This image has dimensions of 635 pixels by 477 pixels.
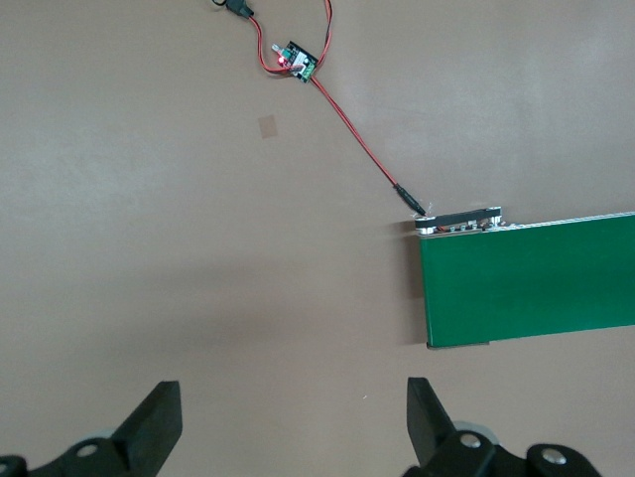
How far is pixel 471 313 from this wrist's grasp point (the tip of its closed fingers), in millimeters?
404

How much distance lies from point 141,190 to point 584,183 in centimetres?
64.5

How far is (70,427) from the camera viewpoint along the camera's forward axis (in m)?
0.63

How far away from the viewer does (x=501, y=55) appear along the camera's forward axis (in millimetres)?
525

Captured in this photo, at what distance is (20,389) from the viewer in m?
0.62

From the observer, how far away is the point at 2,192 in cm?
57.6

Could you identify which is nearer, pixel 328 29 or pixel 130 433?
pixel 130 433

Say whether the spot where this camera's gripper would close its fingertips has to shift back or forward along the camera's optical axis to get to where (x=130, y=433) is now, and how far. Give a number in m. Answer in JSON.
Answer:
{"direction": "back", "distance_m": 0.050}

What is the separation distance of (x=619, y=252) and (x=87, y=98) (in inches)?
29.84

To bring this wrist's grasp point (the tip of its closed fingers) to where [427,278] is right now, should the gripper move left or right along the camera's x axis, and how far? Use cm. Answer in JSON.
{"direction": "right", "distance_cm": 15.1}

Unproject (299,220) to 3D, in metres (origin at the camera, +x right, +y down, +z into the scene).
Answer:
(-0.032, -0.033, 0.567)

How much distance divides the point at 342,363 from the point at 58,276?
46.2 centimetres

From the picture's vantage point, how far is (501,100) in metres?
0.53

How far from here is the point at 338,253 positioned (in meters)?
0.57

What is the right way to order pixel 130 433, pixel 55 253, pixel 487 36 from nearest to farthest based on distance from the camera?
1. pixel 130 433
2. pixel 487 36
3. pixel 55 253

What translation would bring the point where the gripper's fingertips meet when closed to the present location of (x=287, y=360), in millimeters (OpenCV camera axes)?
(-42, 121, 435)

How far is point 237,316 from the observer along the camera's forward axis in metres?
0.59

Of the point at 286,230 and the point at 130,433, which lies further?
the point at 286,230

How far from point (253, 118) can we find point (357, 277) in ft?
0.91

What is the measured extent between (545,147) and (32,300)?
0.81 metres

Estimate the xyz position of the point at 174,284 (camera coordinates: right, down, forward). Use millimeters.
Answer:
(-225, 64, 588)

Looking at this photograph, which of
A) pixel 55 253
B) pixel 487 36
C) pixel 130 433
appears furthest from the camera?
pixel 55 253

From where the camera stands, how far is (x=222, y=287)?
58.6cm

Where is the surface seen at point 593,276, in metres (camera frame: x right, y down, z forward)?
(0.355, 0.044, 0.494)

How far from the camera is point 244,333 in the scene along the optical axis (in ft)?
1.95

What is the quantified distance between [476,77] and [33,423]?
87.5 centimetres
